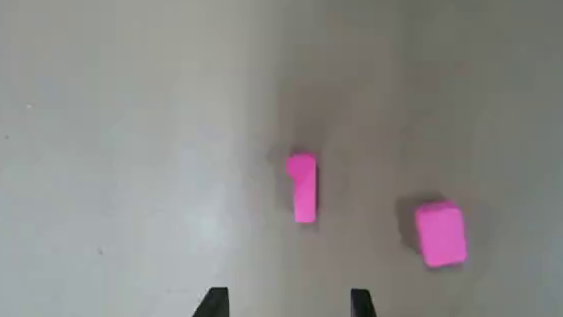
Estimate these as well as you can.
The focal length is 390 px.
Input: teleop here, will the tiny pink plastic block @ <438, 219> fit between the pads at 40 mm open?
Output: yes
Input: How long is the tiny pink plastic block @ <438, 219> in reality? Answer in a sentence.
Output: I make the tiny pink plastic block @ <438, 219> about 35 mm.
